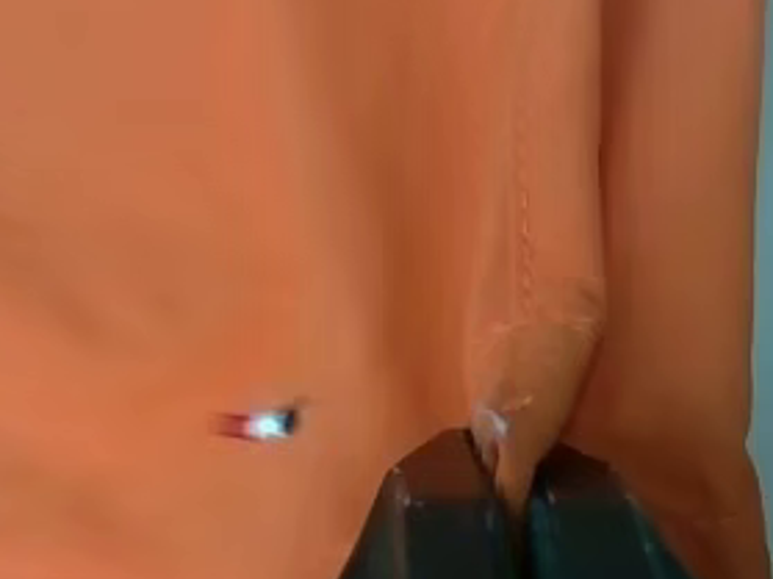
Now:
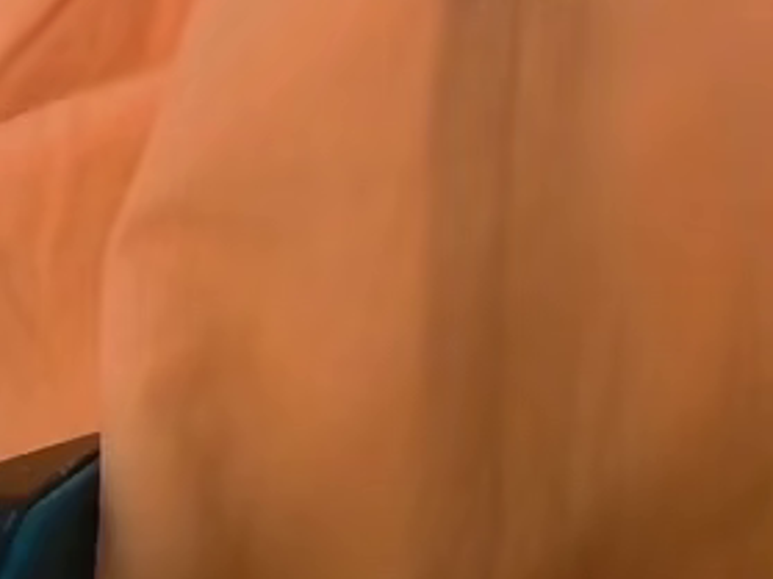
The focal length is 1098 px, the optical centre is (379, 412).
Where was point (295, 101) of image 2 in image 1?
out of view
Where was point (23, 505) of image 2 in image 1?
on the gripper
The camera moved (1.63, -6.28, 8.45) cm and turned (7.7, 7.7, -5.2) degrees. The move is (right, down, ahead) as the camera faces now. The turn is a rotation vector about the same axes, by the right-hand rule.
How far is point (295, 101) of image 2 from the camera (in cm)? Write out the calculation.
Same point in image 1: out of view, so can't triangulate
Depth: about 9.8 cm
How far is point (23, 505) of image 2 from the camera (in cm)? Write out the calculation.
Same point in image 1: it moves with the camera, so can't triangulate
Depth: about 7.6 cm
